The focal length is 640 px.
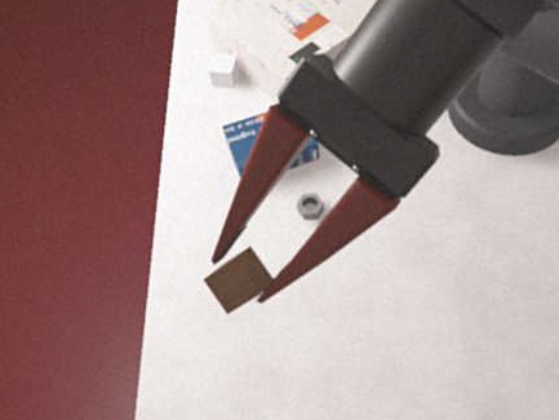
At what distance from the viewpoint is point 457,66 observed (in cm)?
34.6

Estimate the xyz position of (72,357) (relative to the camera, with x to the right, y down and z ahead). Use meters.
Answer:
(-0.489, 0.349, 1.501)

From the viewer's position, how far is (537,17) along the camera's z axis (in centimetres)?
57.2

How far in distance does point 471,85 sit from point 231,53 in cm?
29.1

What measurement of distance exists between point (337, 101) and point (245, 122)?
356mm

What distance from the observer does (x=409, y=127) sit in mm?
364

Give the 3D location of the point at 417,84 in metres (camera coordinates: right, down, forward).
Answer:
(0.075, -0.068, 0.348)

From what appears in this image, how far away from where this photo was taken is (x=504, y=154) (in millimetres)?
701

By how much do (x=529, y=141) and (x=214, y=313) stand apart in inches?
14.87

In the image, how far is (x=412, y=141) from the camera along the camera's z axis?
14.69 inches

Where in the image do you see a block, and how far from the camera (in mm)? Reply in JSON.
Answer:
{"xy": [223, 71], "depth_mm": 774}

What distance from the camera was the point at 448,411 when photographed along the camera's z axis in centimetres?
56.5

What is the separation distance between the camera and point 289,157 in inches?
15.98

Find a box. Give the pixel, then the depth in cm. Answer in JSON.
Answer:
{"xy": [296, 13], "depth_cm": 77.0}

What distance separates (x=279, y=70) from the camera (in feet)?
2.371
